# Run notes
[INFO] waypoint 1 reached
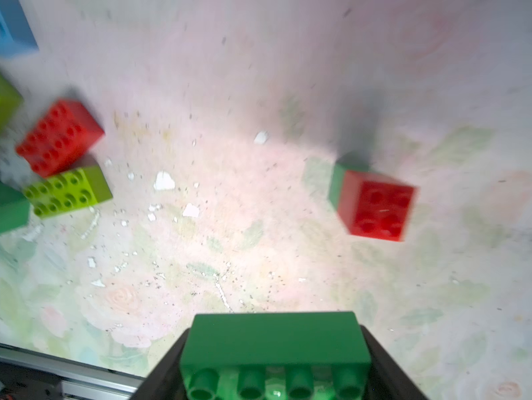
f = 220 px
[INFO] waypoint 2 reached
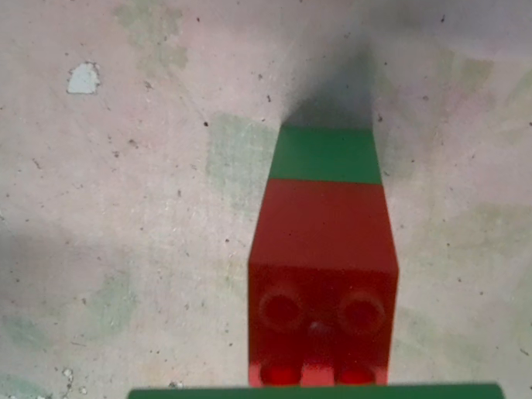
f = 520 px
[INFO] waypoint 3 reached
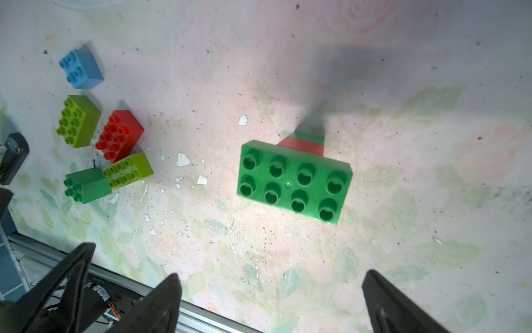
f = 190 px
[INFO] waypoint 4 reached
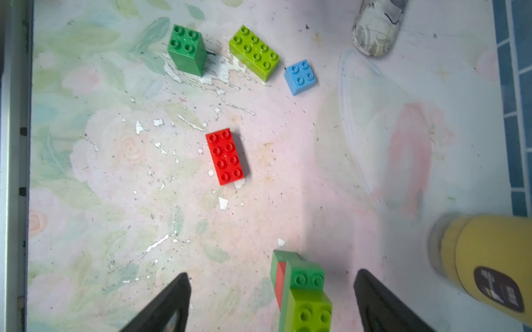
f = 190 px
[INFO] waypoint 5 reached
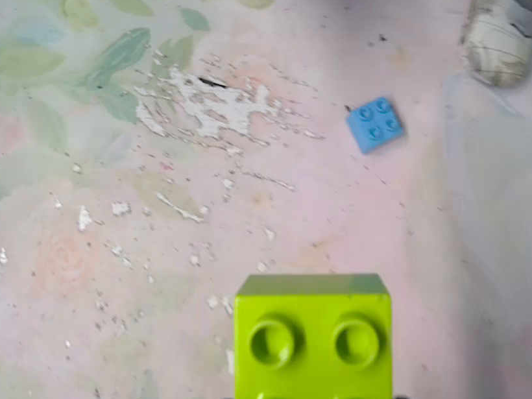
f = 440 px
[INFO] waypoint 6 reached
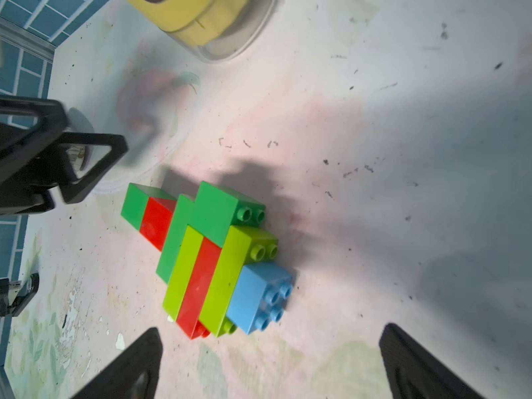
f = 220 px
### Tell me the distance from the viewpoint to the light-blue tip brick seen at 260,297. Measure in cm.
12.1 cm

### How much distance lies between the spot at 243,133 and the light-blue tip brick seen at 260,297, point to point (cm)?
12.4 cm

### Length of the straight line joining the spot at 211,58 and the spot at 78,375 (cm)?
41.3 cm

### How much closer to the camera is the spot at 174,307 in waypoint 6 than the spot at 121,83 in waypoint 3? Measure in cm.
8.0 cm

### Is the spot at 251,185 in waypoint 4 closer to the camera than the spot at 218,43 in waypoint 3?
no

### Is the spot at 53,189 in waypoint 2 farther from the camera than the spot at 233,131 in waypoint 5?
no

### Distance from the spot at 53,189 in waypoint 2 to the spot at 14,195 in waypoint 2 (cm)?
1.5 cm

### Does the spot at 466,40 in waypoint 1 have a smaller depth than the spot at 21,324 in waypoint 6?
yes

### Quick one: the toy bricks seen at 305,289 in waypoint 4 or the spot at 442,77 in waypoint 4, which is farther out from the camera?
the spot at 442,77 in waypoint 4

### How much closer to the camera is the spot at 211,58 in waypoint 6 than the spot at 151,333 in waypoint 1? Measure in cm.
4.5 cm

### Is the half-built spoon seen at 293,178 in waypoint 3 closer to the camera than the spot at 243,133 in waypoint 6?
yes

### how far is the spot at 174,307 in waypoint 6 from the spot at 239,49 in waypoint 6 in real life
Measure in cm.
20.4 cm

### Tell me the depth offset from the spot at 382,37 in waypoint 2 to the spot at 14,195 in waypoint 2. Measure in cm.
4.1 cm

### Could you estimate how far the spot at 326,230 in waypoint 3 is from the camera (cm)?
21.4 cm

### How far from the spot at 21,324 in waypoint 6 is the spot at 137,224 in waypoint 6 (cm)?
54.0 cm

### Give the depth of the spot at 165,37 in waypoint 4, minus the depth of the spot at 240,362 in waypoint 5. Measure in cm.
17.4 cm

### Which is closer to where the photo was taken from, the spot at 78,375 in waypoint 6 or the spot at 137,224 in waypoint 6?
the spot at 137,224 in waypoint 6

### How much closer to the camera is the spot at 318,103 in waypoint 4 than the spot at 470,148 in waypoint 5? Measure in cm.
7.1 cm

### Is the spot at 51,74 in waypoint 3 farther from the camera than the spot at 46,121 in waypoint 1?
yes

